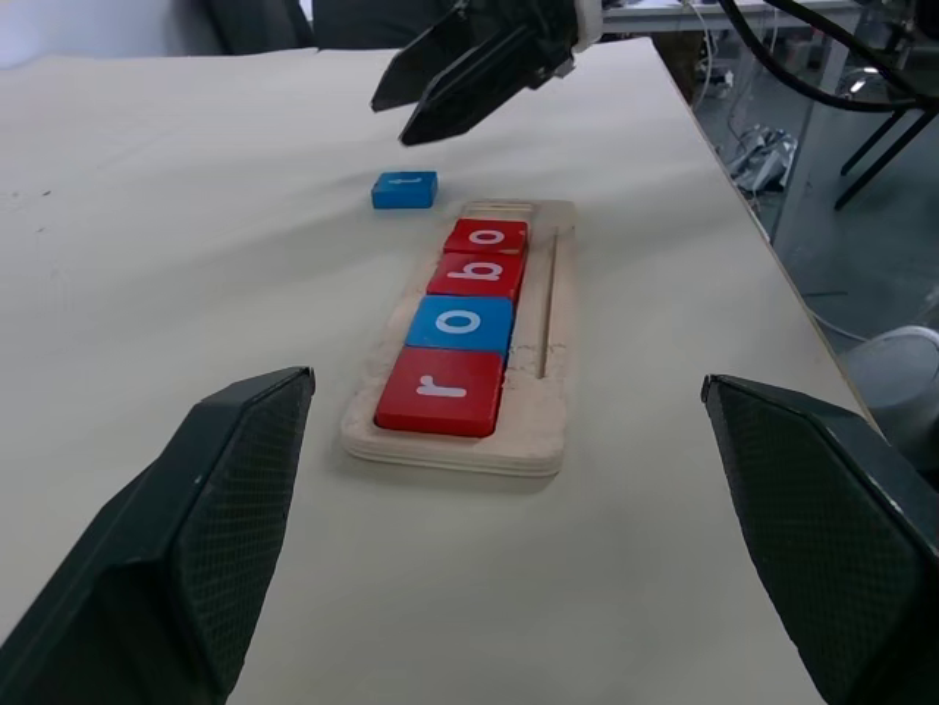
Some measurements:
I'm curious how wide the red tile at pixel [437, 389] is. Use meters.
0.03
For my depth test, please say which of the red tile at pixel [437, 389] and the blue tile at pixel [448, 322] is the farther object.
blue tile
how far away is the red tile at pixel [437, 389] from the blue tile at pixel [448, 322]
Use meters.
0.03
